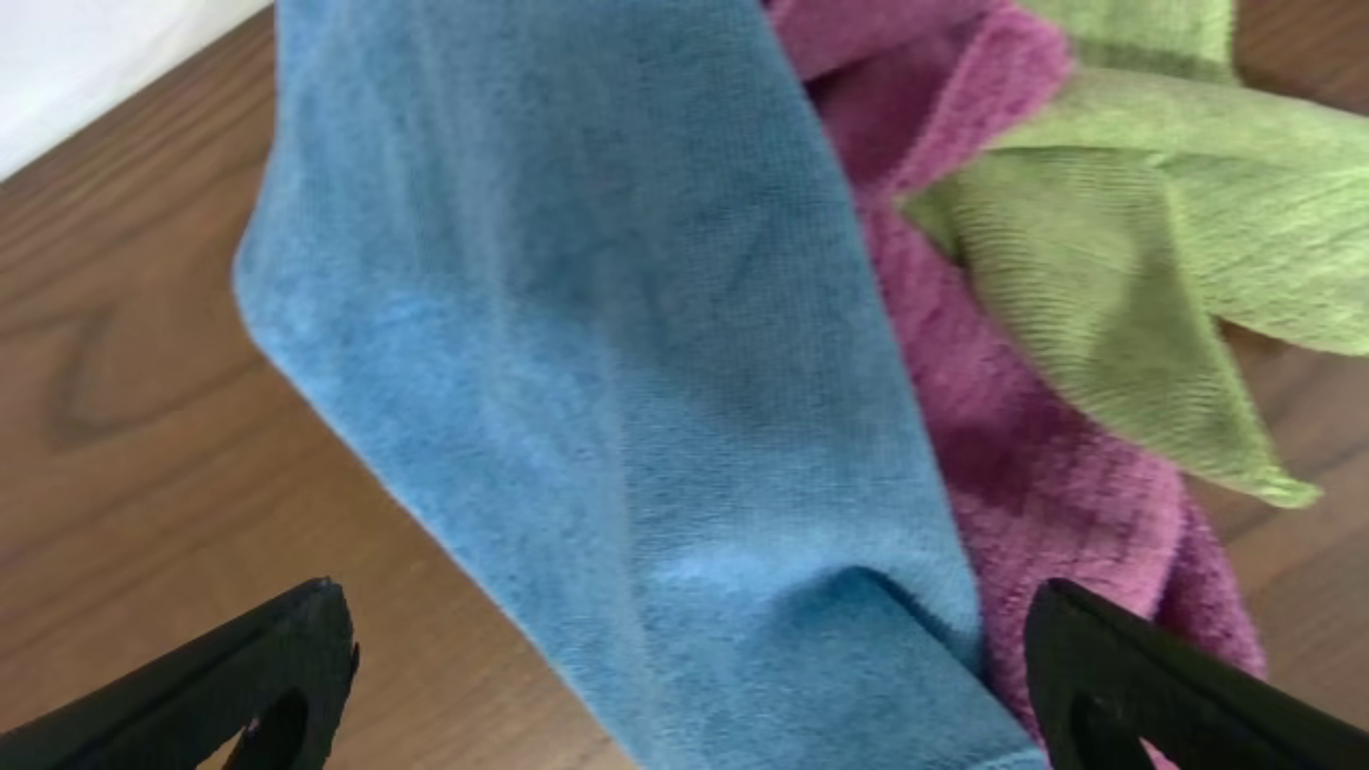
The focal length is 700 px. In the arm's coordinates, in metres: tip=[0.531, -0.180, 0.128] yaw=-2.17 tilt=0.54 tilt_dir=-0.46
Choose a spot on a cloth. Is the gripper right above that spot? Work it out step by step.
Cloth: at (559, 296)
Where the gripper would land: (699, 571)
Offset right in the picture ~ -0.034 m
Offset up in the picture ~ 0.062 m
Picture right, in the arm's axes = (cos(yaw), sin(yaw)) = (cos(-2.17), sin(-2.17)) = (-0.564, -0.826)
Picture up, in the arm's axes = (-sin(yaw), cos(yaw)) = (0.826, -0.564)
Move = offset right * picture right + offset up * picture up = -0.034 * (-0.564, -0.826) + 0.062 * (0.826, -0.564) = (0.070, -0.007) m
Goal = tip + move = (0.531, -0.180) + (0.070, -0.007) = (0.601, -0.187) m
Distance to move = sqrt(0.070**2 + (-0.007)**2) = 0.070 m
Lined up (within 0.02 m)? 0.070 >= 0.02, so no
